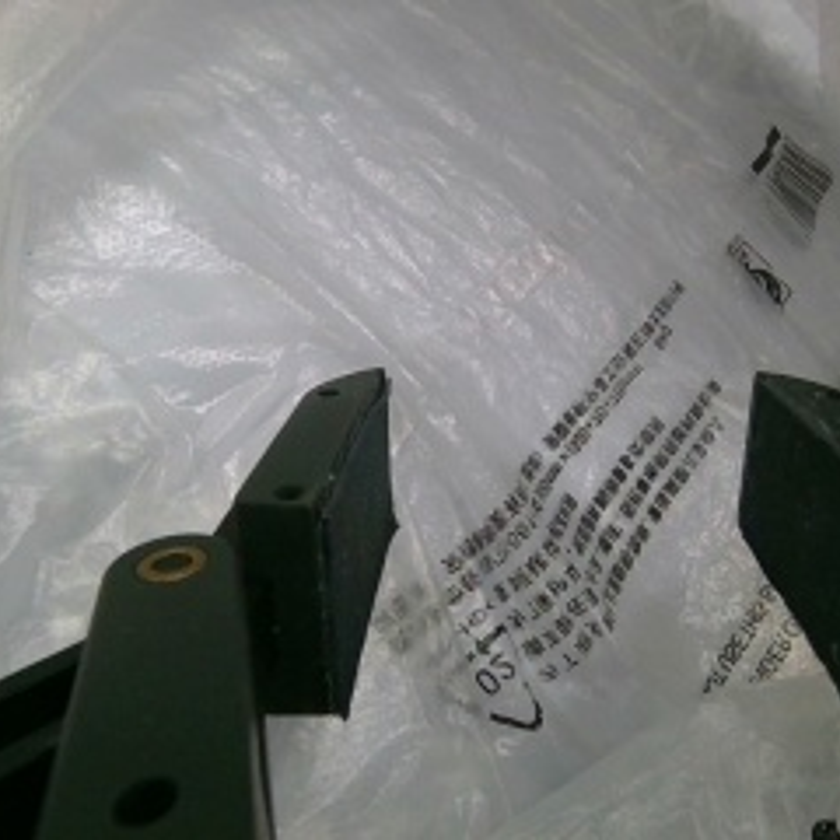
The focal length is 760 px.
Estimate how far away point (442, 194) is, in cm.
15.9
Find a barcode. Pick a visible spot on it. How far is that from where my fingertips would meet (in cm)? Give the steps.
Where the fingertips would meet: pixel (562, 463), depth ~ 11.2 cm
Barcode: pixel (789, 166), depth ~ 22.1 cm
Forward = object depth - fingertip depth = 22.1 - 11.2 = 10.9 cm
Right of the fingertips ~ 7.7 cm
Down from the fingertips ~ -8.1 cm
Distance = sqrt(forward**2 + right**2 + down**2) = sqrt(10.9**2 + 7.7**2 + (-8.1)**2) = 15.6 cm
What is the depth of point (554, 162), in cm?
17.9
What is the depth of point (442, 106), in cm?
17.1
